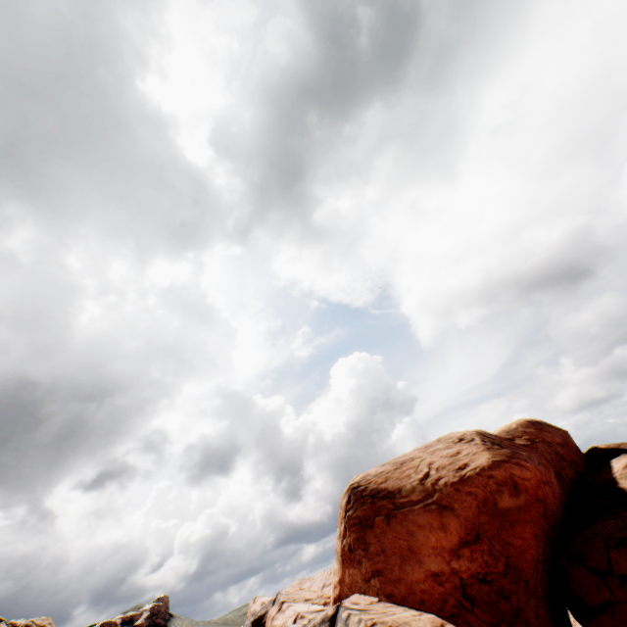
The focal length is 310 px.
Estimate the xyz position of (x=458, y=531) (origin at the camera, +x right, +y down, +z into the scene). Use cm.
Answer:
(597, 901, 1295)

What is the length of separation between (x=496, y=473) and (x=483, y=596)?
4481 millimetres

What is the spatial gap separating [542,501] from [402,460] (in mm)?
6535

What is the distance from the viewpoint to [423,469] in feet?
52.6

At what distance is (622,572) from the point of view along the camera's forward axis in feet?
34.9

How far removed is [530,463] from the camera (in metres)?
15.8

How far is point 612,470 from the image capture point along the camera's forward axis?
17.3m

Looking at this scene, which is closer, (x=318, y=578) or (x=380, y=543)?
(x=380, y=543)

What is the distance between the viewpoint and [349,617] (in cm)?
1133

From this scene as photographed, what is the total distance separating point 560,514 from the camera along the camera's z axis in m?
15.6

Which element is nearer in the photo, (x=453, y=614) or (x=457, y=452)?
(x=453, y=614)

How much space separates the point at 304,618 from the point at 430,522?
23.7ft

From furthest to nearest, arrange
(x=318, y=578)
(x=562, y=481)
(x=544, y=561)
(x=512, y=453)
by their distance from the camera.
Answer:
(x=318, y=578)
(x=562, y=481)
(x=512, y=453)
(x=544, y=561)

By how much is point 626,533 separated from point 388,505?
8625 mm

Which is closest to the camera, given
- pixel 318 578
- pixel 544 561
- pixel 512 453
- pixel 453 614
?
pixel 453 614

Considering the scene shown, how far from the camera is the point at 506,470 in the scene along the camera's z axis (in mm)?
13945

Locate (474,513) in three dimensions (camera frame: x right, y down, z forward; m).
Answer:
(6.81, 8.47, 13.25)

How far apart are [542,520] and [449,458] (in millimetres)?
4311

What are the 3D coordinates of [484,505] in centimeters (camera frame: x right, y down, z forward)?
(731, 820, 1341)

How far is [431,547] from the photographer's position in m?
12.6

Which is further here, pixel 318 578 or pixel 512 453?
pixel 318 578

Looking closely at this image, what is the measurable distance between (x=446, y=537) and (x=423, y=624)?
3.10 metres

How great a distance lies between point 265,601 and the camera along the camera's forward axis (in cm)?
2597
